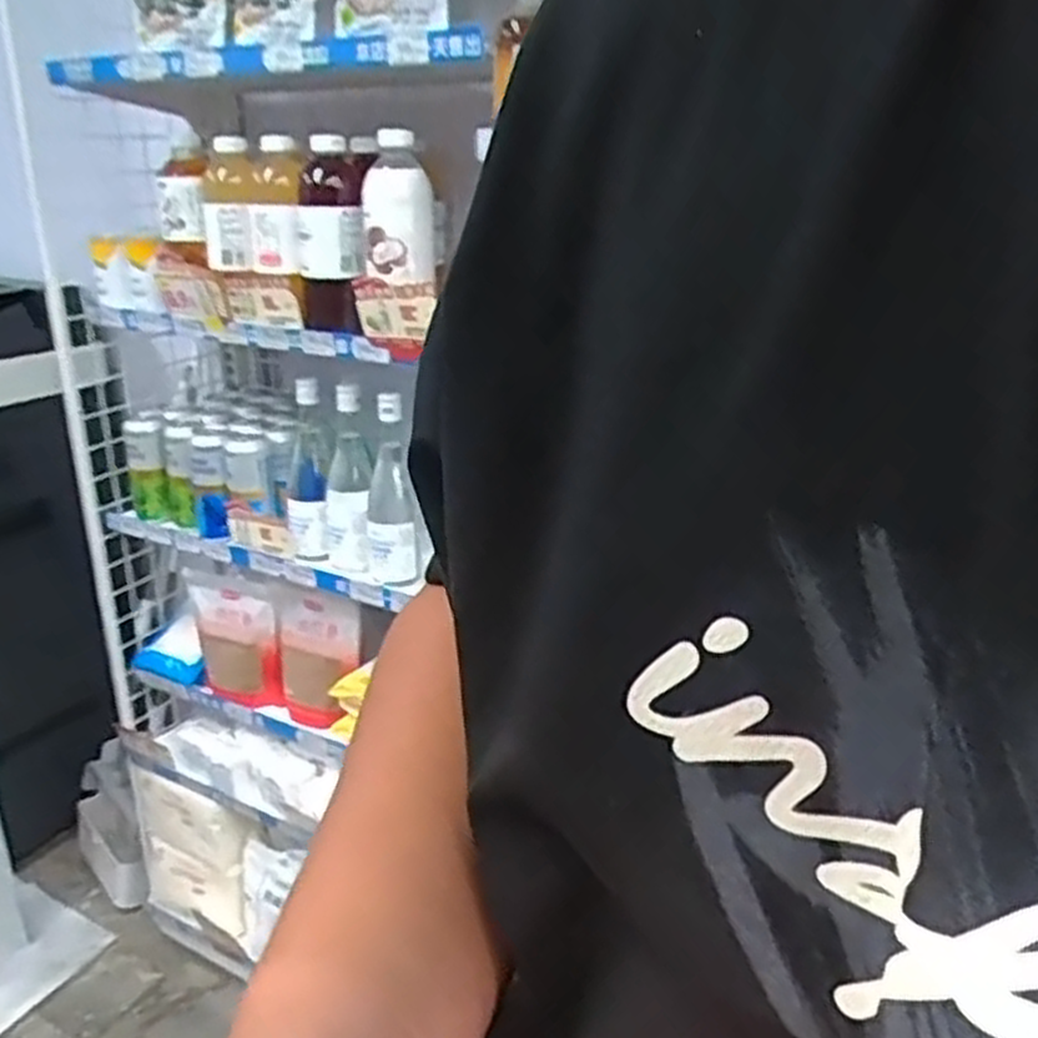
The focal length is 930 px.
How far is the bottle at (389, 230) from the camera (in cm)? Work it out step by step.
Endpoints: (395, 127), (395, 354)
Real size: about 26.9 cm
Apparent size = 354 - 127 = 227 px
Distance from the camera = focal length * real size / apparent size = 930 * 26.9 / 227 = 110.2 cm
